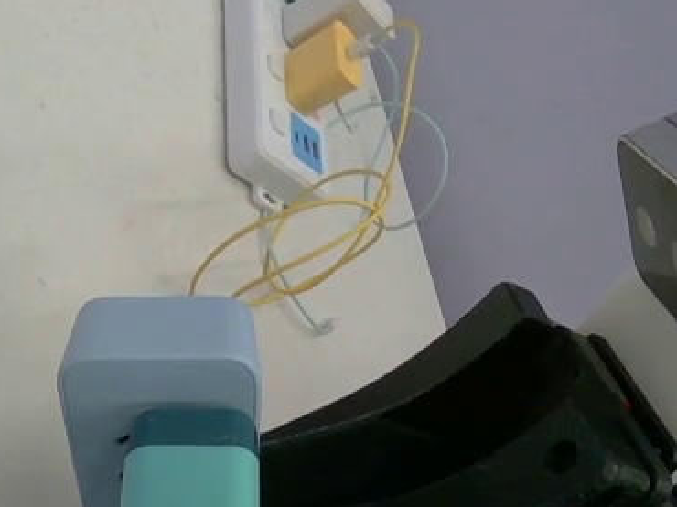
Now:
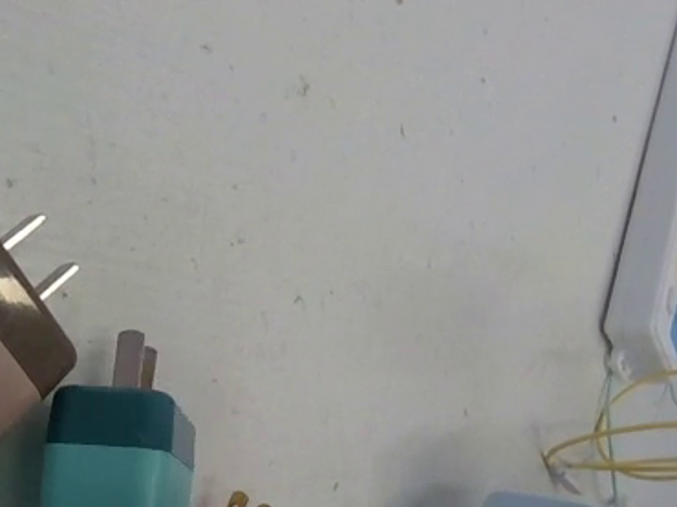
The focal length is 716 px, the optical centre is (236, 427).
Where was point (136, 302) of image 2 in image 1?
out of view
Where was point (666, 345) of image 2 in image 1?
[290, 162]
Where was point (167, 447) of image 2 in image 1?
out of view
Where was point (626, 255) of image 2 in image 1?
[228, 94]
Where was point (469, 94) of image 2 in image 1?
out of view
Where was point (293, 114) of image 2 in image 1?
out of view
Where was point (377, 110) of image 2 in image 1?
out of view
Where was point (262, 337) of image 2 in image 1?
out of view
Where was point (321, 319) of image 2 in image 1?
out of view
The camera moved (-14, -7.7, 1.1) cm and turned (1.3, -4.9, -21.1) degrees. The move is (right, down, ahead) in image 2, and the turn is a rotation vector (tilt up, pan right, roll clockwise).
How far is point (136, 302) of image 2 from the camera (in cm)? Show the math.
Same point in image 1: out of view, so can't triangulate
Depth ≈ 18.9 cm
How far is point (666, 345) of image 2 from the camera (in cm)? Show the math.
Same point in image 1: (290, 162)
Lens distortion: small
Without the rotation = (290, 162) rotated by (-1.3, 4.9, 21.1) degrees = (440, 225)
Parallax in x = 440 − 666 = -226 px
Pixels from centre = 440 − 236 = 204 px
Depth = (focal length × move right − pixels from centre × move ahead) ÷ parallax = (716 × (-14) − 204 × 1.1) ÷ (-226) = (-10024 − 224.4) ÷ (-226) = -10248.4 ÷ (-226) = 45.3 cm
